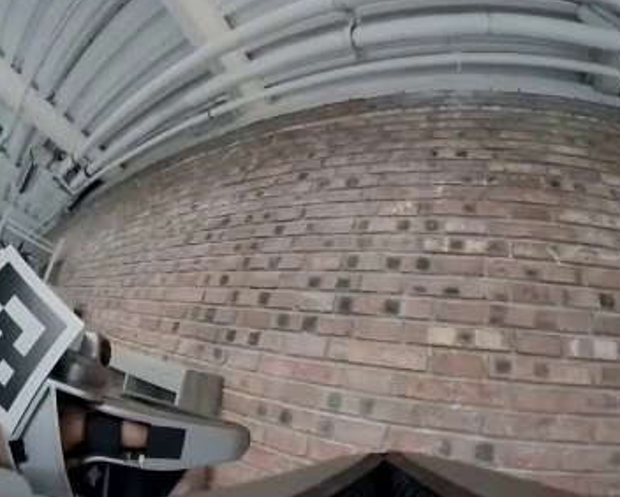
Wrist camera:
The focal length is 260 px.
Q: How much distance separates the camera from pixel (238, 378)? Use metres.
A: about 0.664 m
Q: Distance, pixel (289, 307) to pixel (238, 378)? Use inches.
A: about 9.2 in
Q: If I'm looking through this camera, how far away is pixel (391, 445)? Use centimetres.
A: about 41.2 cm
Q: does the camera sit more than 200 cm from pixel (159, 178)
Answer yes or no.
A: no
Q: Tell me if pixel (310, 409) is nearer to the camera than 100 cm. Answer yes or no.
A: yes
